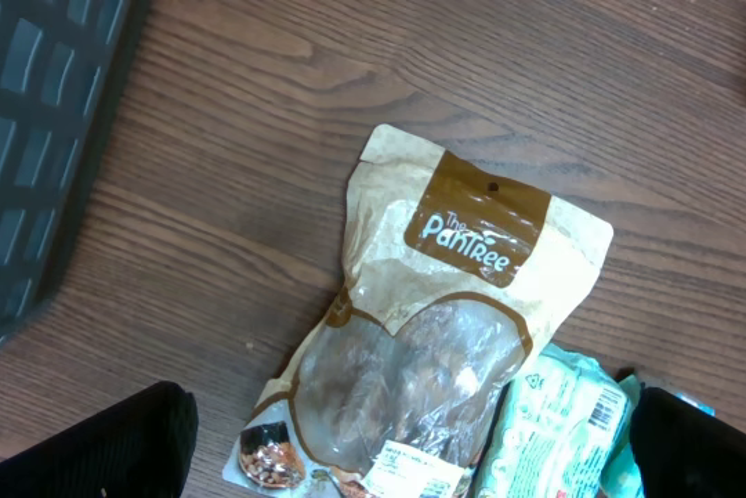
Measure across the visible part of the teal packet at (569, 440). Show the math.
Real span ≈ 7.1 cm
Endpoints: (499, 415), (608, 454)
Apparent span = √((608 - 499)² + (454 - 415)²) = 116 px
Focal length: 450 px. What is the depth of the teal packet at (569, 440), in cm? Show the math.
Depth = focal length × real span / apparent span = 450 × 7.1 / 116 = 27.5 cm
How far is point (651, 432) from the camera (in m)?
0.09
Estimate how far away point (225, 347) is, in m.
0.27
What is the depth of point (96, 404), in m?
0.27
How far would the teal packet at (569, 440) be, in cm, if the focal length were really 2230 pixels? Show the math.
Depth = focal length × real span / apparent span = 2230 × 7.1 / 116 = 136.5 cm
